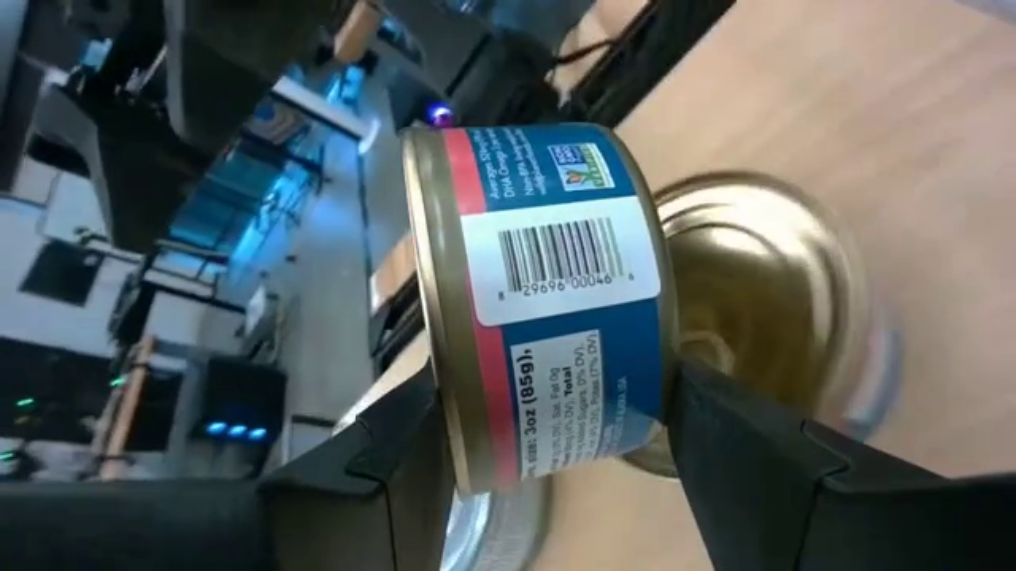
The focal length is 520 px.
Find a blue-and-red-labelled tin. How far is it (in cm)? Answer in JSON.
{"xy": [545, 259], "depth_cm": 7.9}
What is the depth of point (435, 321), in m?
0.076
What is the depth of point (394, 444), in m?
0.067
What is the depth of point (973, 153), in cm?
13.4
